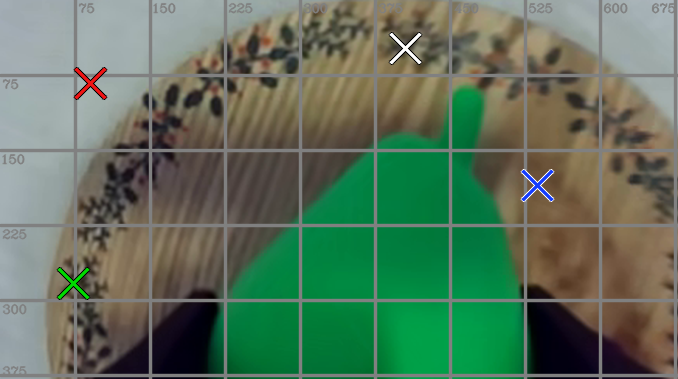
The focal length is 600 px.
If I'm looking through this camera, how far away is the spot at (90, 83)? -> I'd say 26.1cm.
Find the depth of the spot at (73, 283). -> 25.5cm.
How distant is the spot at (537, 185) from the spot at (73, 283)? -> Close to 21.2cm.
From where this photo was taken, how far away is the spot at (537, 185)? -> It's 24.7cm away.
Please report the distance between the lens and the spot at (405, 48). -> Approximately 24.1cm.
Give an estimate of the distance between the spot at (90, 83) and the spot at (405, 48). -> Roughly 14.5cm.
